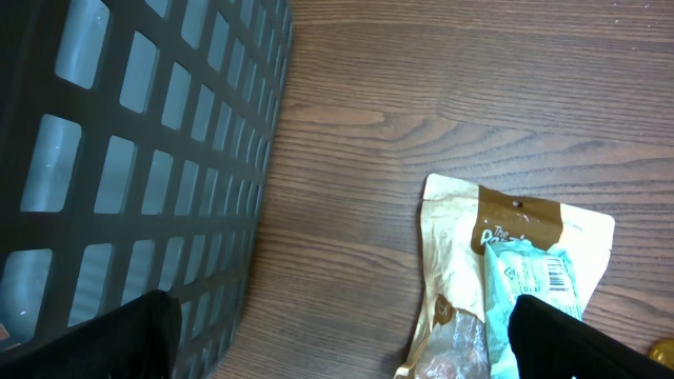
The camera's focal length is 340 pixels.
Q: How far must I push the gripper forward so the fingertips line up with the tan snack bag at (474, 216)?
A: 6.5 inches
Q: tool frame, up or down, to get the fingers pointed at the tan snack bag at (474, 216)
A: Down
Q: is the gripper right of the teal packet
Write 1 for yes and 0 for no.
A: 0
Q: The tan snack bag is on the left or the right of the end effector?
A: Right
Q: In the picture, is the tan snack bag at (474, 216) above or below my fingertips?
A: Above
